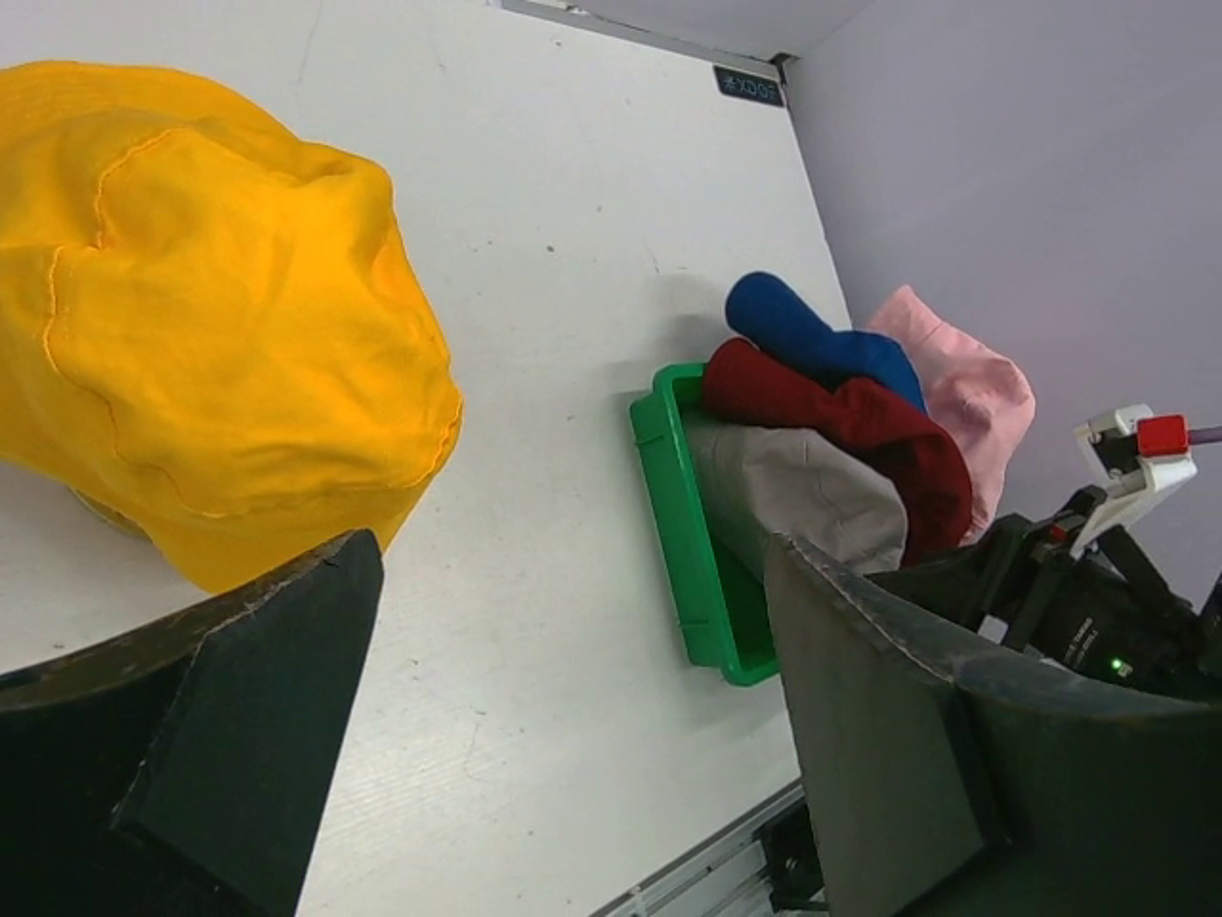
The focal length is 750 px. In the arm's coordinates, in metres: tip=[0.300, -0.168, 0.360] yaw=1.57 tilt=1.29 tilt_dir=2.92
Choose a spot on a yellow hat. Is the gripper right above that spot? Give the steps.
Yellow hat: pixel (226, 358)
Where the gripper would land: (220, 655)
Offset right in the picture ≈ -0.053 m
Offset up in the picture ≈ 0.069 m
Picture right, in the arm's axes = (cos(yaw), sin(yaw)) = (cos(1.57), sin(1.57)) = (0.001, 1.000)
Picture up, in the arm's axes = (-sin(yaw), cos(yaw)) = (-1.000, 0.001)
Move = offset right × picture right + offset up × picture up = -0.053 × (0.001, 1.000) + 0.069 × (-1.000, 0.001) = (-0.069, -0.053) m
Goal = tip + move = (0.300, -0.168) + (-0.069, -0.053) = (0.231, -0.221) m
Distance to move = √((-0.069)² + (-0.053)²) = 0.087 m
Lined up (within 0.02 m)? 0.087 ≥ 0.02, so no
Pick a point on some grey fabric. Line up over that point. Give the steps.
Grey fabric: pixel (770, 482)
Where the gripper would land: (220, 655)
Offset right in the picture ≈ 0.334 m
Offset up in the picture ≈ 0.135 m
Picture right, in the arm's axes = (cos(yaw), sin(yaw)) = (cos(1.57), sin(1.57)) = (0.001, 1.000)
Picture up, in the arm's axes = (-sin(yaw), cos(yaw)) = (-1.000, 0.001)
Move = offset right × picture right + offset up × picture up = 0.334 × (0.001, 1.000) + 0.135 × (-1.000, 0.001) = (-0.135, 0.334) m
Goal = tip + move = (0.300, -0.168) + (-0.135, 0.334) = (0.165, 0.166) m
Distance to move = √((-0.135)² + 0.334²) = 0.360 m
Already lined up (within 0.02 m)? 0.360 ≥ 0.02, so no
